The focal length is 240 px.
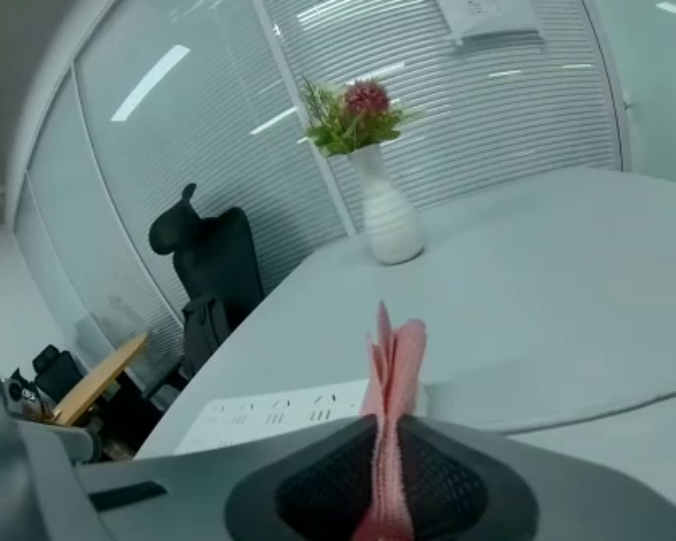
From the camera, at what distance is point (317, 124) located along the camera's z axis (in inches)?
14.40

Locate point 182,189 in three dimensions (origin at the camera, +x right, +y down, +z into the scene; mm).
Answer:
(-694, -365, 1024)

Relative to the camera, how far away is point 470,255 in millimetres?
334

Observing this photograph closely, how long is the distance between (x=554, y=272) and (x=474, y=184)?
0.639m

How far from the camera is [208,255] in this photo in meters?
0.943

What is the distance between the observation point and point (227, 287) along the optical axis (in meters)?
0.921

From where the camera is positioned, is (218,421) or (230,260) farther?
(230,260)

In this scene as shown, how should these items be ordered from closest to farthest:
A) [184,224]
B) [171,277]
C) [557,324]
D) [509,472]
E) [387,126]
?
[509,472]
[557,324]
[387,126]
[184,224]
[171,277]

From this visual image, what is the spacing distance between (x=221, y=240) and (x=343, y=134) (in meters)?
0.694

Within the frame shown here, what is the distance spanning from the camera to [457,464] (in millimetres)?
52

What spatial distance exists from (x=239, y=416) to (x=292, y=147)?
87.2 centimetres

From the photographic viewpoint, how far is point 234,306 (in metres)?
0.923

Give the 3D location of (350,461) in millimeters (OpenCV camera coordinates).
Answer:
(1, 69, 74)

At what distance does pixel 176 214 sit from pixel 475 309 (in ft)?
3.289

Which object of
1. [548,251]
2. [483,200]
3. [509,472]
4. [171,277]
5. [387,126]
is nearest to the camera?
[509,472]

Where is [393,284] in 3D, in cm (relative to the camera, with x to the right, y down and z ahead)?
(8.3, 2.0, 36.1)

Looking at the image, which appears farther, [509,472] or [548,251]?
[548,251]

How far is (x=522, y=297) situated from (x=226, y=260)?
36.34 inches

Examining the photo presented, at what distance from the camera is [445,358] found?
0.596 ft

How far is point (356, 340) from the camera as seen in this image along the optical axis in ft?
0.884

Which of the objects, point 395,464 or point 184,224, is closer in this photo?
point 395,464

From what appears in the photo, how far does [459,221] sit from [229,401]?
0.547 meters

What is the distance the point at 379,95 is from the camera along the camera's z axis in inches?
13.15
